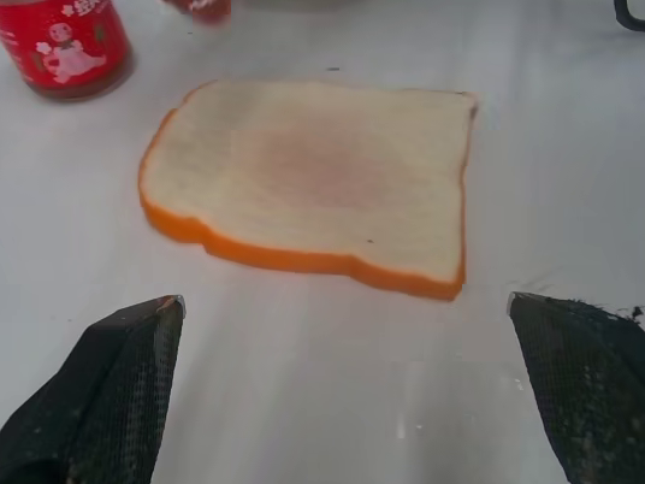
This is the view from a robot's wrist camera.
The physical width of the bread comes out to 13.5 centimetres.
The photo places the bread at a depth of 20.0 centimetres.
